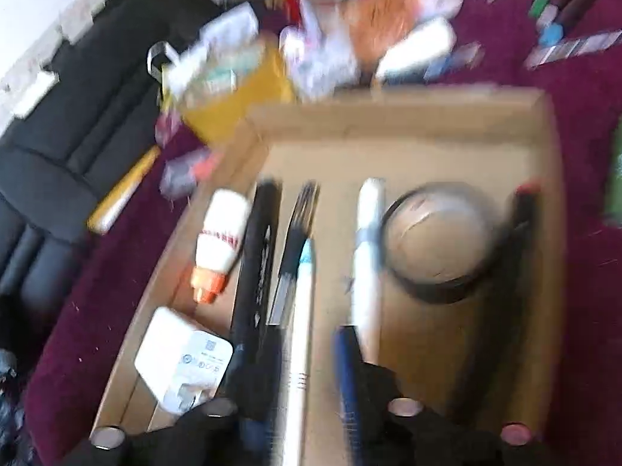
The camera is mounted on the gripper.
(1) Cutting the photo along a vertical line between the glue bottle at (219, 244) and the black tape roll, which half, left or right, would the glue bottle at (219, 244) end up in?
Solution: left
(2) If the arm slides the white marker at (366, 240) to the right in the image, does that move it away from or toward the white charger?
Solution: away from
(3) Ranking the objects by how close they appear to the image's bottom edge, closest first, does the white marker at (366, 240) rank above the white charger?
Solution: no
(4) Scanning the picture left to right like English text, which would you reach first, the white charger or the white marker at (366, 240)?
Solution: the white charger
